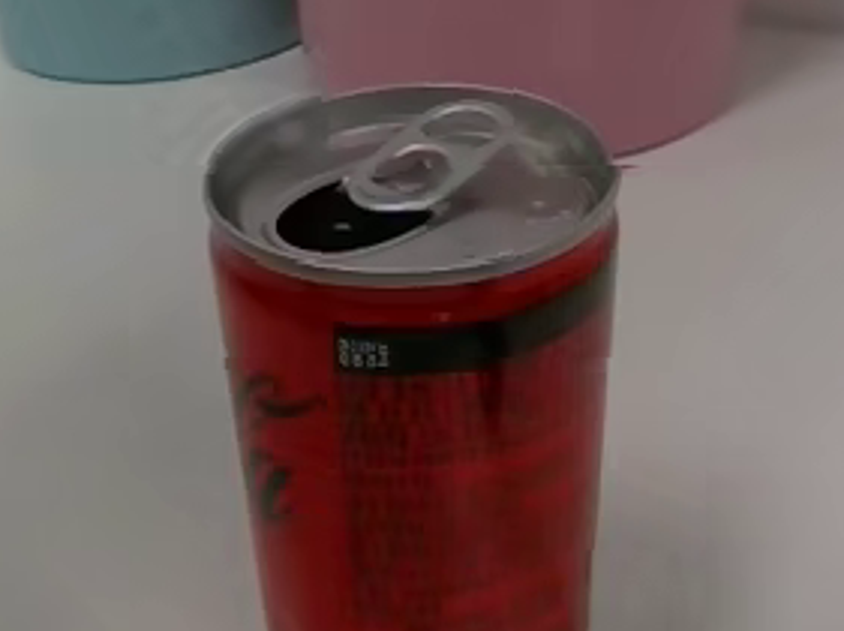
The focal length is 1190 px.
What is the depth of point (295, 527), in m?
0.161
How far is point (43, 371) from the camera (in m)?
0.304
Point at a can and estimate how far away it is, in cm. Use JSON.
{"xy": [415, 341], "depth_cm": 13.4}
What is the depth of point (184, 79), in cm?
45.5
